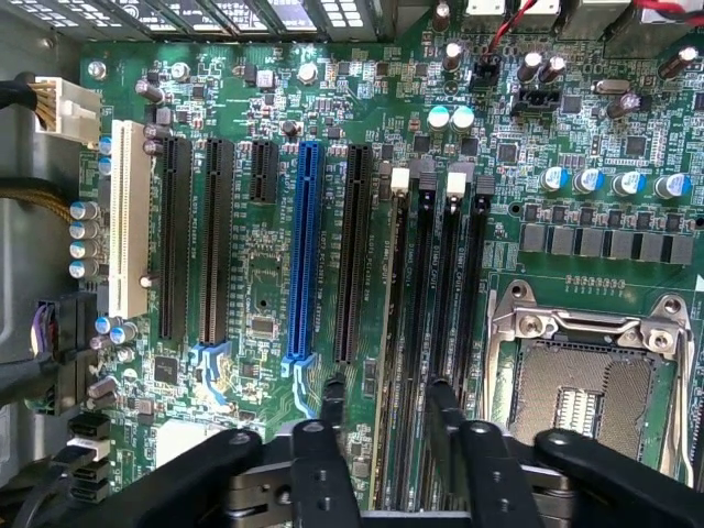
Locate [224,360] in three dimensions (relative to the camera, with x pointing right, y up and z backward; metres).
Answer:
(-0.058, -0.042, -0.198)

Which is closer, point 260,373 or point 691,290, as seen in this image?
point 691,290

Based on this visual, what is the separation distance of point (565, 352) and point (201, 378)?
159 millimetres

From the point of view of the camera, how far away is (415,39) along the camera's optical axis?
6.73 inches

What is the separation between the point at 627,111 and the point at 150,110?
0.634 ft

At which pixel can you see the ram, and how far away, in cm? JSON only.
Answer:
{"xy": [387, 331], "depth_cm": 18.1}

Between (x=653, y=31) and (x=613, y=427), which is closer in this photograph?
(x=653, y=31)

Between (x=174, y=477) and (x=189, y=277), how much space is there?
0.405 feet

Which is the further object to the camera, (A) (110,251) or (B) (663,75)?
(A) (110,251)

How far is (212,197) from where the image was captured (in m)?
0.18

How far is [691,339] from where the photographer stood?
15.9 centimetres

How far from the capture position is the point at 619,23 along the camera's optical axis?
145 mm

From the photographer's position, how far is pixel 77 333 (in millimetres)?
197

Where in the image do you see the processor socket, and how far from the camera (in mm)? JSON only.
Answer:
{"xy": [589, 385], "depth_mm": 169}

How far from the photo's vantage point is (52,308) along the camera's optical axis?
0.18m

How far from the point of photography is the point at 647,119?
159mm

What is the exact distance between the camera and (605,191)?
16.3 centimetres

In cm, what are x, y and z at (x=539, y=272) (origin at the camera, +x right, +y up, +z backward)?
(7.4, -0.1, -17.0)

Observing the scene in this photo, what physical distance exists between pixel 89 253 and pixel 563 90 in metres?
0.21
